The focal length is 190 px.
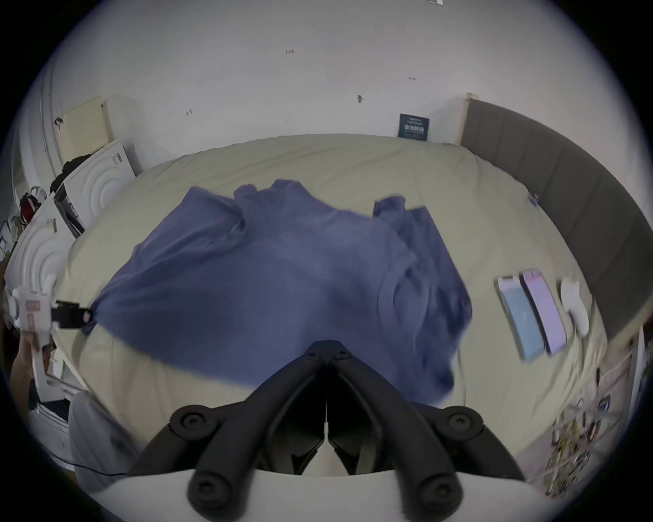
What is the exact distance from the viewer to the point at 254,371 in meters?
0.177

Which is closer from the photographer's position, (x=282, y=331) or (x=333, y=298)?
(x=282, y=331)

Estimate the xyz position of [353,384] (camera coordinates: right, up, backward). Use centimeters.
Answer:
(1.1, -4.9, -6.6)

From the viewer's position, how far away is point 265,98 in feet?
2.424

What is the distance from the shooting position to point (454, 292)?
0.711 feet

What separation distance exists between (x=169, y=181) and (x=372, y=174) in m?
0.752

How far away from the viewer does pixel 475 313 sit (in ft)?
0.693

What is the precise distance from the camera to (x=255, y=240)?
0.283 m

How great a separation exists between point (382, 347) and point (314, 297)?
9.7 cm

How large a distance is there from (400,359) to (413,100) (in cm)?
115.8

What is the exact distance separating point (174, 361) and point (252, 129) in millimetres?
1122

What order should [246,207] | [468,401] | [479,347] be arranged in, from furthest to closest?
[246,207] > [479,347] > [468,401]

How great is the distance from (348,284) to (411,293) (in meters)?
0.079

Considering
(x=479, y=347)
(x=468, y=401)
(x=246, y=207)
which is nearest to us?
(x=468, y=401)

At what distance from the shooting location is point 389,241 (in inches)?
10.49

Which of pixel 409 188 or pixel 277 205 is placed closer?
pixel 277 205

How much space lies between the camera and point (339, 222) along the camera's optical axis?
29.2cm

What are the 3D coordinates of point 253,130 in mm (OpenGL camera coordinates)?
(-408, 728, -866)

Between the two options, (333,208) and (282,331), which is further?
(333,208)

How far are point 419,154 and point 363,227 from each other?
53.2cm

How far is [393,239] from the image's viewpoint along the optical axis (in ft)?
0.882

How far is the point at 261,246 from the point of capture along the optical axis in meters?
0.274

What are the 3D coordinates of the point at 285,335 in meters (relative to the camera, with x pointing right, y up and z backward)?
(-0.046, -0.082, -0.199)
